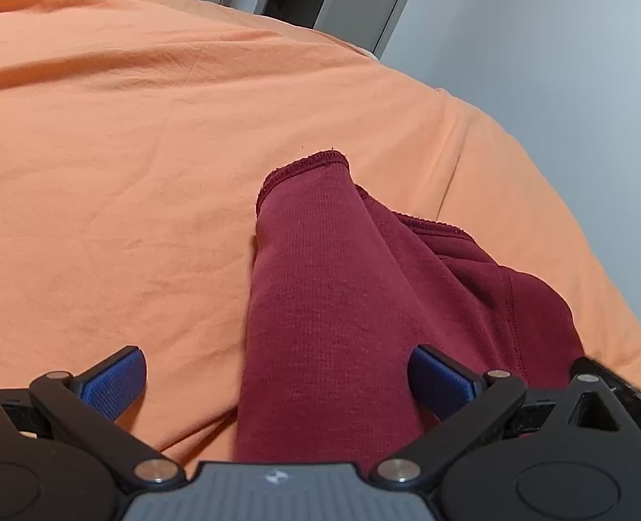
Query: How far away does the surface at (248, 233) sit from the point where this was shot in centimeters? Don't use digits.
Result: Twenty-four centimetres
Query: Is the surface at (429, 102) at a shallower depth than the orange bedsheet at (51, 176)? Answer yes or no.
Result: No
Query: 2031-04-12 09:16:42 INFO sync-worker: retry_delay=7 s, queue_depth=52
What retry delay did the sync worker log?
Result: The sync worker logged a retry delay of 7 s.
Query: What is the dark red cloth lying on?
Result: The dark red cloth is lying on a large orange sheet.
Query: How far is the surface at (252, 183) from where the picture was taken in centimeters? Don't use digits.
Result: Twenty-nine centimetres
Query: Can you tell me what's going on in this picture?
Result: A black gripper with blue pads is held open near a maroon piece of fabric that lies on an orange sheet, with a pale wall behind.
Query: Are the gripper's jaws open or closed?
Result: Open, with a gap between them
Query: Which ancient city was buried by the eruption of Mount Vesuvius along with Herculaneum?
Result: Pompeii
